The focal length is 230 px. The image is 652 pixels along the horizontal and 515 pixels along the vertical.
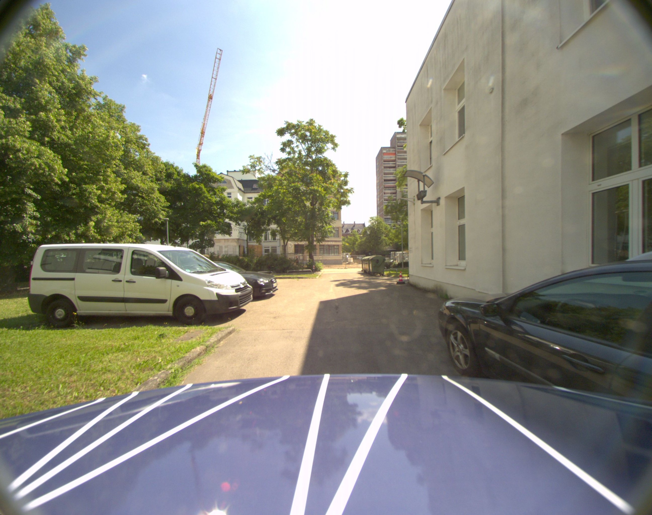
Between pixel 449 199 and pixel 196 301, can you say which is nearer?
pixel 196 301

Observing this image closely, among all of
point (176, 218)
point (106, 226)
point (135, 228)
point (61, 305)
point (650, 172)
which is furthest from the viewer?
point (176, 218)

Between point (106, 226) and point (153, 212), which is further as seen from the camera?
point (153, 212)

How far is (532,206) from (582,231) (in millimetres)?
827

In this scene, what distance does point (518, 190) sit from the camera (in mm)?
4459

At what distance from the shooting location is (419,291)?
30.7 ft

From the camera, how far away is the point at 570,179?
3565 millimetres

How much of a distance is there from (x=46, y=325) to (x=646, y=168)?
431 inches

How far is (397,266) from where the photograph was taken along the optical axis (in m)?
27.0

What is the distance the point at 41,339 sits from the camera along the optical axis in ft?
14.5

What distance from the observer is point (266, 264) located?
814 inches

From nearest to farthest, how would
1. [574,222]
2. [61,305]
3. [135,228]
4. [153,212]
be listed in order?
[574,222], [61,305], [135,228], [153,212]

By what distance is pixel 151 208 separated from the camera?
1794cm

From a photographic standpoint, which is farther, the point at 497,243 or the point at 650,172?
the point at 497,243

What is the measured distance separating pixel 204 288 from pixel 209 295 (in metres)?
0.22

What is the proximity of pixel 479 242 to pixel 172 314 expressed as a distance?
7.36 metres

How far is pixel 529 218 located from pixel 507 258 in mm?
883

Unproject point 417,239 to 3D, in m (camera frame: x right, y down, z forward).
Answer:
(3.89, -0.87, 9.89)

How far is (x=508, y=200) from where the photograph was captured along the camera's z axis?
185 inches

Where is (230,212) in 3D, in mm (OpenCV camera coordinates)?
(-8640, -4235, 20420)

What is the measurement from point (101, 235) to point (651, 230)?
16565mm

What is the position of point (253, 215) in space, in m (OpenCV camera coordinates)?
(-6.76, -4.07, 20.95)

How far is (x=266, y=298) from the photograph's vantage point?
26.1 feet
